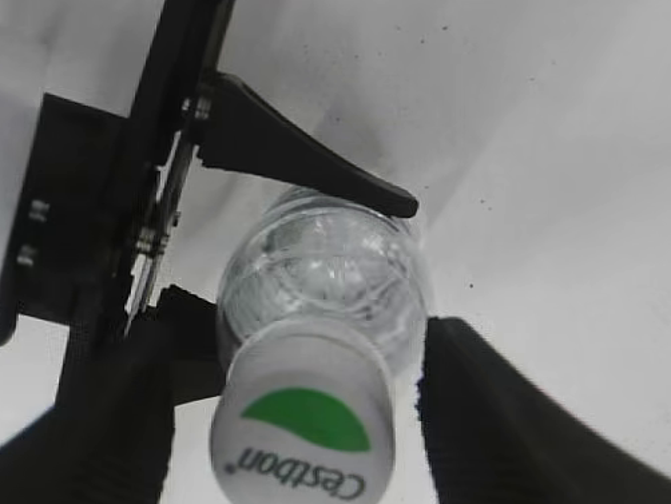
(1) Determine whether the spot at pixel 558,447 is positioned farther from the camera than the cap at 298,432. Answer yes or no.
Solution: No.
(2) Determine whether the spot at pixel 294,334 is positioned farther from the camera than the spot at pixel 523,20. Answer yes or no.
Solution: No.
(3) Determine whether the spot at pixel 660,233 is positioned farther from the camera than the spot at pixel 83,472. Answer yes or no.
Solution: Yes.
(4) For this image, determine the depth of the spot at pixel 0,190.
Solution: 109 mm.
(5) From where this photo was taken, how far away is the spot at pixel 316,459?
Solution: 106 mm.
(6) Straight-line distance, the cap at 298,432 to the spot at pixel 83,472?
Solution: 39 mm.
